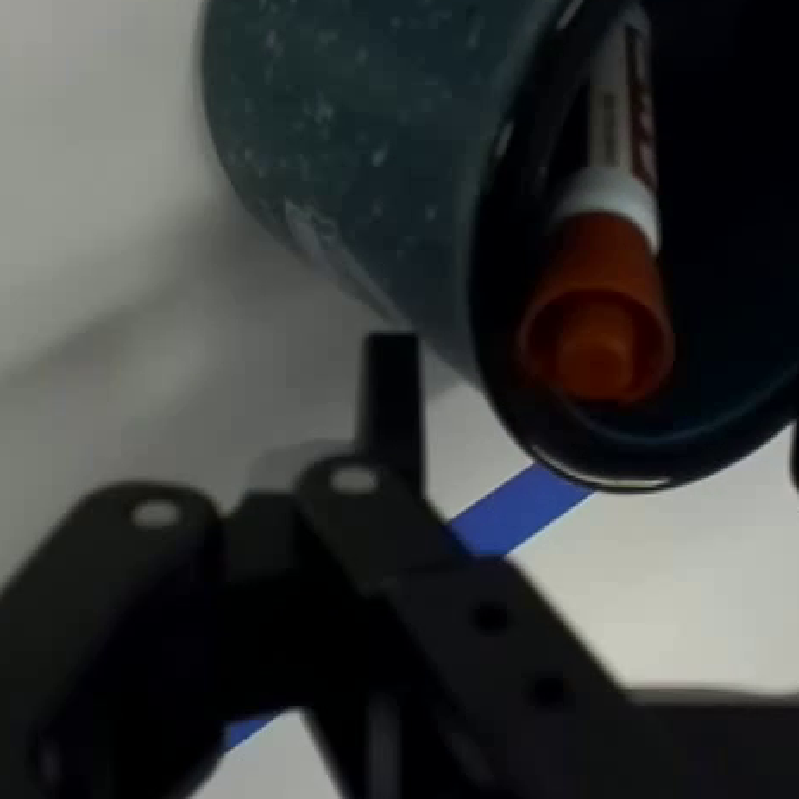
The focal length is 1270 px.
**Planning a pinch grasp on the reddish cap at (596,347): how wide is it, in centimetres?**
1.8 centimetres

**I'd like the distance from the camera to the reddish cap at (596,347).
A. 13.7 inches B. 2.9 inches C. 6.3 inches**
C. 6.3 inches

